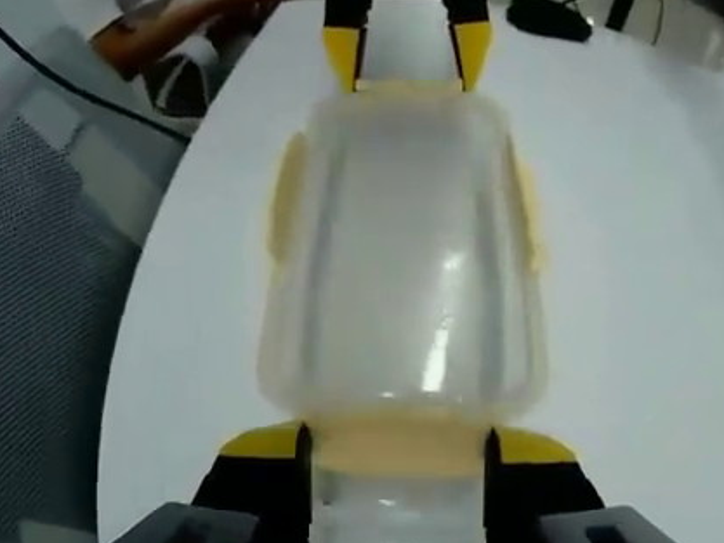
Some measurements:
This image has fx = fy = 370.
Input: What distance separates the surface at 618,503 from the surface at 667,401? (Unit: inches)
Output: Looks like 2.8 inches.
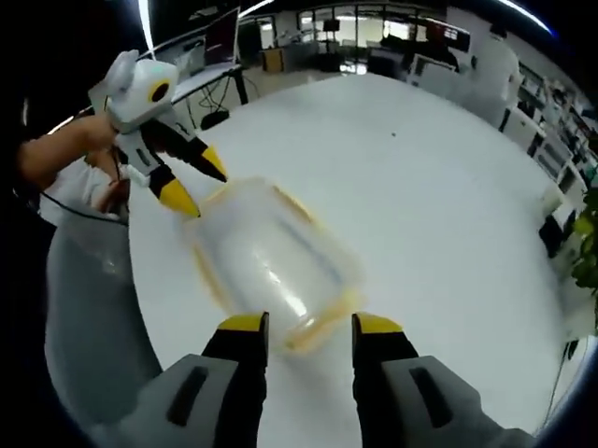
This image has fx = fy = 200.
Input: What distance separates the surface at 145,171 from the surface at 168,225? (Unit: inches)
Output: Looks like 7.1 inches.
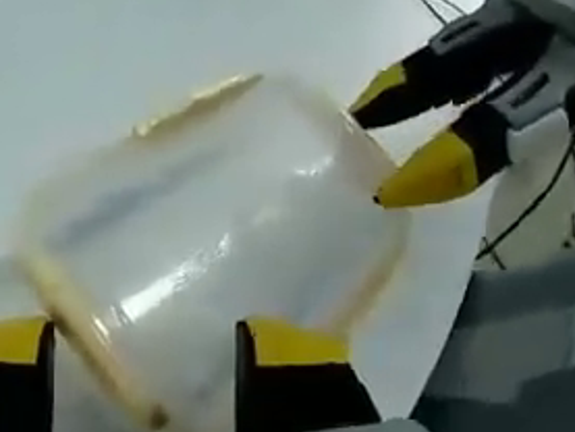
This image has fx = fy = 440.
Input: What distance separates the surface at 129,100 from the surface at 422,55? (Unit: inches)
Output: Looks like 7.0 inches.
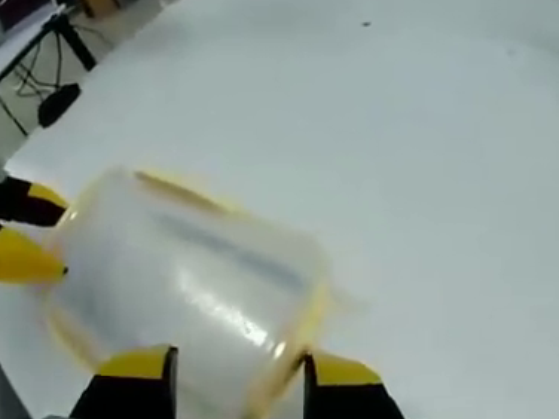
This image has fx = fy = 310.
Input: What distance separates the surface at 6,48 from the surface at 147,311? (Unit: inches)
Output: Looks like 28.0 inches.
